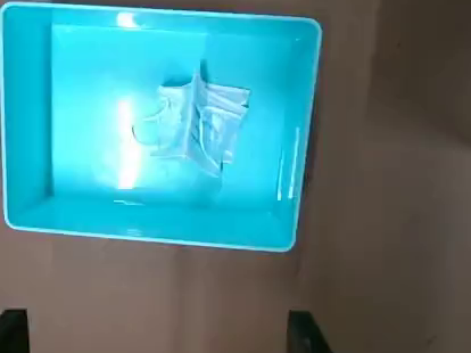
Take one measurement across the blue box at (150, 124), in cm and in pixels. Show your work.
Physical span ≈ 32.2 cm
Opposite edges: (1, 114), (310, 136)
Span in pixels = √((310 − 1)² + (136 − 114)²) = 310 px
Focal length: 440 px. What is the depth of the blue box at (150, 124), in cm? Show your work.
Depth = focal length × physical span ÷ span in pixels = 440 × 32.2 ÷ 310 = 45.7 cm
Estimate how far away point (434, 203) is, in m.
0.55
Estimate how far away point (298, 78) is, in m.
0.49
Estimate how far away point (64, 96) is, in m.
0.56
